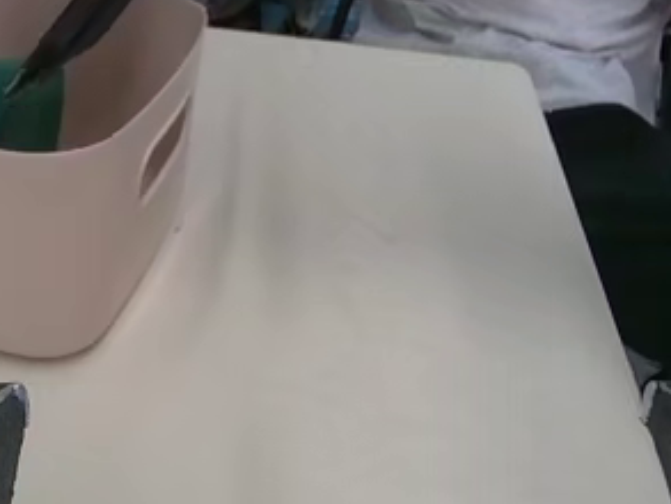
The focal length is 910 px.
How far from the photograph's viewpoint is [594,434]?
345mm

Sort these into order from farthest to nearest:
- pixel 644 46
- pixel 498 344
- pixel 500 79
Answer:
pixel 644 46 → pixel 500 79 → pixel 498 344

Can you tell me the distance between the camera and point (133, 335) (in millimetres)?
361

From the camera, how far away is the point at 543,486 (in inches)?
12.57

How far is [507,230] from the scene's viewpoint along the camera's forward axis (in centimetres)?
46.1

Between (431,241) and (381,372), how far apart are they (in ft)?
0.337

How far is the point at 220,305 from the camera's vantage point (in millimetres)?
385

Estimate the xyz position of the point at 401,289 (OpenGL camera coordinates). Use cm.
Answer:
(2.9, -1.7, -40.9)

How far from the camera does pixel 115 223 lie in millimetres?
320

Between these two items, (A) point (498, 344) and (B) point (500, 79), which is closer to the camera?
(A) point (498, 344)

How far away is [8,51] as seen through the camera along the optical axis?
1.389 ft

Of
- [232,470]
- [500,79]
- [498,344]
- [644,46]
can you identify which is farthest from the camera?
[644,46]

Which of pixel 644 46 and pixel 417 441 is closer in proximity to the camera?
pixel 417 441

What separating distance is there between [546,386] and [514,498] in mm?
64

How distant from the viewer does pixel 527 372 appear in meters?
0.371

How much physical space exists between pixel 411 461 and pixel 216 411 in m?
0.074

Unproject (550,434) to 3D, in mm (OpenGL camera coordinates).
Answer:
(80, -69, -342)

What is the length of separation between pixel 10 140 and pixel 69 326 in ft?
0.281

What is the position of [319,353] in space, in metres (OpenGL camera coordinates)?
(-0.007, -0.041, -0.366)

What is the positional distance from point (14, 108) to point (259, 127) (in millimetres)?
193

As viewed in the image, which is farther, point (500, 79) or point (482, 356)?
point (500, 79)

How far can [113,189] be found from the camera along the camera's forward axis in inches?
12.06

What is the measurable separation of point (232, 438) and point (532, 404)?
0.389 ft
